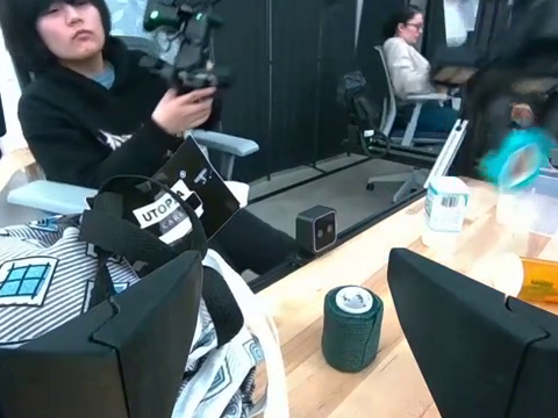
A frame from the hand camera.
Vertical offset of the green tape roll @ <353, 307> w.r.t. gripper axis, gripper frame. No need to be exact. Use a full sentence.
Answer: To bring the jaws onto the green tape roll @ <353, 307> vertically in the wrist view, the gripper should travel 0.12 m down.
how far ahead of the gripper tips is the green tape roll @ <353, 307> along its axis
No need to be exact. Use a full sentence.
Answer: The green tape roll @ <353, 307> lies ahead of the gripper tips, along the gripper axis, by 0.15 m.
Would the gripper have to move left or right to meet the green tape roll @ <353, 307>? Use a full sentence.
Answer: Relative to the end effector, the green tape roll @ <353, 307> falls on the right.
